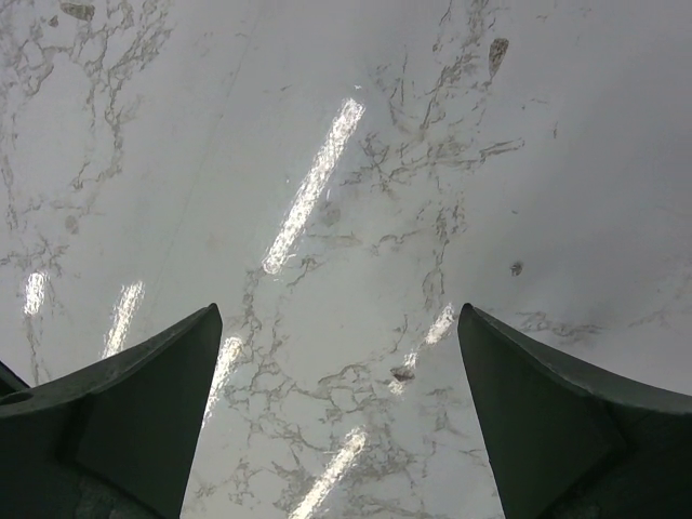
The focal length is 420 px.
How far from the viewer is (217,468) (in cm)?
30.2

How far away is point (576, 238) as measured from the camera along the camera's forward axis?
0.611ft

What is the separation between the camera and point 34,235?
0.309m

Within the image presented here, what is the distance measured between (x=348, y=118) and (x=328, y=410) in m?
0.168

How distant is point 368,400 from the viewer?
9.59 inches

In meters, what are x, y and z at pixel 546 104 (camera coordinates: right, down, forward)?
(0.086, -0.066, 0.178)

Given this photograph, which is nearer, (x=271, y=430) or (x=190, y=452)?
(x=190, y=452)

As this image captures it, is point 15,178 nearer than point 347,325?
No

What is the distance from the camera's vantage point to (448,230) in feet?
0.672

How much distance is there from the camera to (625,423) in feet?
0.206

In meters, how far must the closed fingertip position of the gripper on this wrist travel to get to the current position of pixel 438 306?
0.083

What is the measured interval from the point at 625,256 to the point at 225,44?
219 millimetres

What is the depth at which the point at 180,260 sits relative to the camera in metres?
0.266

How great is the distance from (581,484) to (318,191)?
0.176 m

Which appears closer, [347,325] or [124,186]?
[347,325]

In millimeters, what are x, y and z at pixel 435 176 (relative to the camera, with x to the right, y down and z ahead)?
(43, -40, 201)

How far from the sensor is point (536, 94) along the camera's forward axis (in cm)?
17.8

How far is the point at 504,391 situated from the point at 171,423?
8.7 centimetres

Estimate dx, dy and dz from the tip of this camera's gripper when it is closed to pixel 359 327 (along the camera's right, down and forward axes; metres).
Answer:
(0.010, 0.016, 0.085)

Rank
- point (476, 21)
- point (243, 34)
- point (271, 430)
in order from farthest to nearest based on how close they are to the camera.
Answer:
point (271, 430)
point (243, 34)
point (476, 21)

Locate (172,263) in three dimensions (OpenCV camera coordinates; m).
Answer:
(-0.110, 0.002, 0.269)

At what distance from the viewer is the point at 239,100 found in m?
0.225

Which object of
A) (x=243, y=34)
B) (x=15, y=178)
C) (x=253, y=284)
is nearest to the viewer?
(x=243, y=34)

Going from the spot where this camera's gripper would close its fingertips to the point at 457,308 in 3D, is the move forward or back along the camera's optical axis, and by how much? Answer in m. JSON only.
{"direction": "forward", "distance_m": 0.064}

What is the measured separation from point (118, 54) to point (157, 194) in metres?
0.083

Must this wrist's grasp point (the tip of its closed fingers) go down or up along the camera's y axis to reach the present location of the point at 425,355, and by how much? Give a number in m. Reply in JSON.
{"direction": "down", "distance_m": 0.030}

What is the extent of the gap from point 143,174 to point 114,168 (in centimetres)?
2.4
